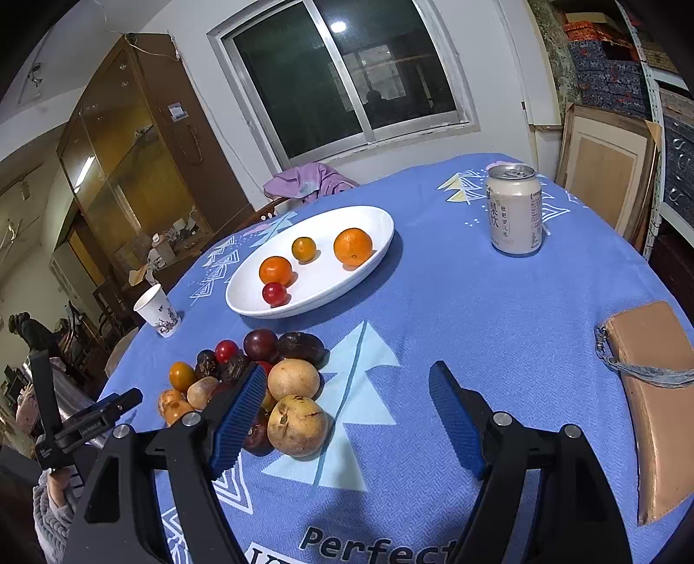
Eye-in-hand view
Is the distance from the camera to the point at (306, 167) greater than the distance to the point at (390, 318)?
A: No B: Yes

B

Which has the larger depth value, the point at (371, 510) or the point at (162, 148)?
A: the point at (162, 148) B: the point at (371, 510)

A

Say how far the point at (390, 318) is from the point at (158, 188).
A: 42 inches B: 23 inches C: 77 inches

C

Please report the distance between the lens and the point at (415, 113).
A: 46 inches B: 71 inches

A

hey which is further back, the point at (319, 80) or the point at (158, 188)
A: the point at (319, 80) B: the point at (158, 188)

B

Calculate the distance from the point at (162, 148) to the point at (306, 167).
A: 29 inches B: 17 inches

A

